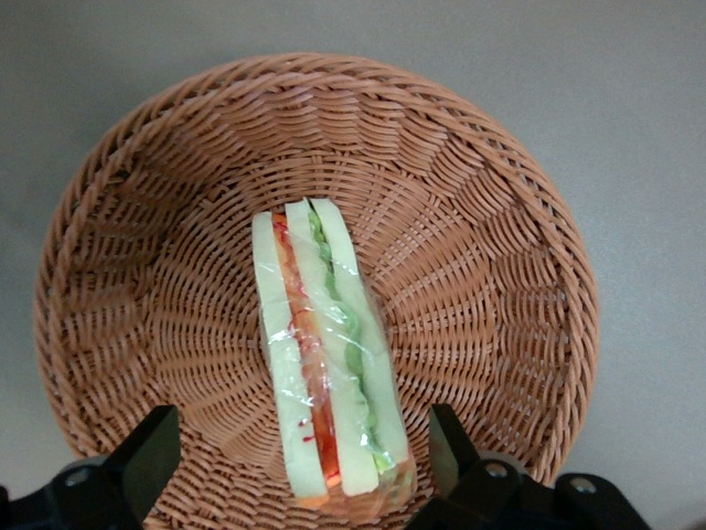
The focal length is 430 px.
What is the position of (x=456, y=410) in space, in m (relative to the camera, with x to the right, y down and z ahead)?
(0.062, 0.086, 0.263)

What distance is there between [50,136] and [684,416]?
0.432m

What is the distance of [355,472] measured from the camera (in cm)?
15.1

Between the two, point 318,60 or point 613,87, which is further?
point 613,87

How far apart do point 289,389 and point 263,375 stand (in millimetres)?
107

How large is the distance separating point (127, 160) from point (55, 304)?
0.280 ft

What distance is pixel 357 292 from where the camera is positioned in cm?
19.3

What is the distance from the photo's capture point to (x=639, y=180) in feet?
0.796

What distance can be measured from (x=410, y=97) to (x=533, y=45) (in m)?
0.092

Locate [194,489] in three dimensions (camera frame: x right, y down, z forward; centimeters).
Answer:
(-10.0, 13.6, 26.4)

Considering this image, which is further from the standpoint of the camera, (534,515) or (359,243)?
(359,243)

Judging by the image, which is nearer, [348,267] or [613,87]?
[348,267]

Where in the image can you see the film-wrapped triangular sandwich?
[325, 370]

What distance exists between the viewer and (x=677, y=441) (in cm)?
27.5

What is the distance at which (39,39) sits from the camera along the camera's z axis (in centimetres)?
24.8

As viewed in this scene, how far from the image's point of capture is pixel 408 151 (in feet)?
0.729

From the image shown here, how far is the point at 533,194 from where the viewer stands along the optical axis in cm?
19.9

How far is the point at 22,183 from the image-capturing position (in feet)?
0.874
